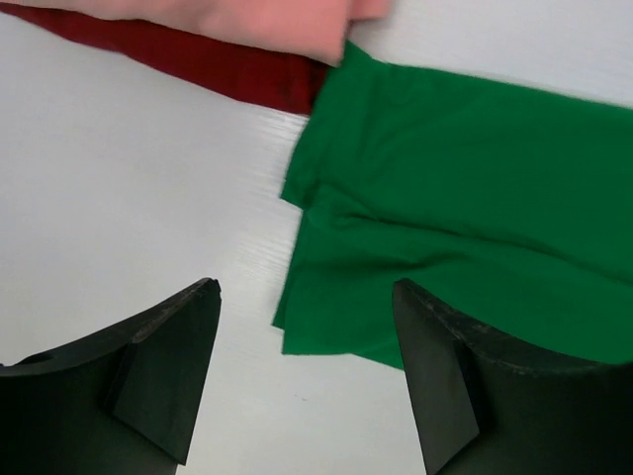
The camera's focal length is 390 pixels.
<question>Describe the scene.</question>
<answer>A folded green cloth lies on a plain whitish surface, with pink and dark red fabric at the top left. Two dark gripper fingers reach in from the bottom corners, on either side of the green cloth's lower left end.</answer>
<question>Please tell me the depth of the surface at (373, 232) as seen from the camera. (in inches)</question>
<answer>That's 9.3 inches.</answer>
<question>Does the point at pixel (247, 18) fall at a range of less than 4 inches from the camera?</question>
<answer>No.</answer>
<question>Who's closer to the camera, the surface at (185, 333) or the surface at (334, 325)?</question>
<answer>That's the surface at (185, 333).</answer>
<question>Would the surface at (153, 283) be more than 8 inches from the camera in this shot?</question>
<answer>Yes.</answer>
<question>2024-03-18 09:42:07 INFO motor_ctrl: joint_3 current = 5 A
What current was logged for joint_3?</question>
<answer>5 A</answer>
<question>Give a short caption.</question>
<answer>Gripper above colourful fabrics</answer>
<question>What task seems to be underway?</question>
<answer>Handling or folding cloth</answer>
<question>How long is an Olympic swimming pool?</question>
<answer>50 metres</answer>
